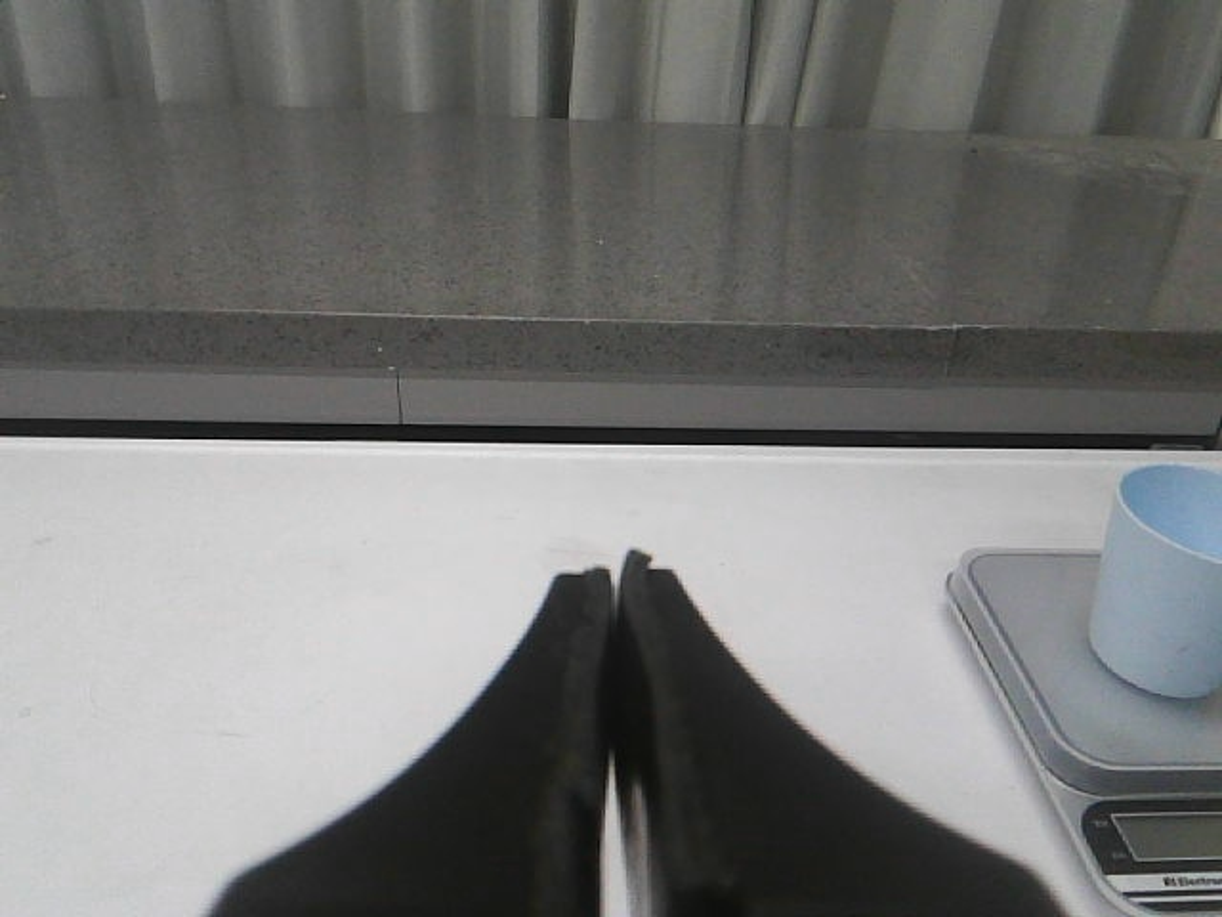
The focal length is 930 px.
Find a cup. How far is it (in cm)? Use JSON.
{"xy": [1156, 616], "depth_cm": 40.1}
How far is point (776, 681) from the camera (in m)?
0.471
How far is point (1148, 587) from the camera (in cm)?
39.8
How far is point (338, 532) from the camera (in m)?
0.562
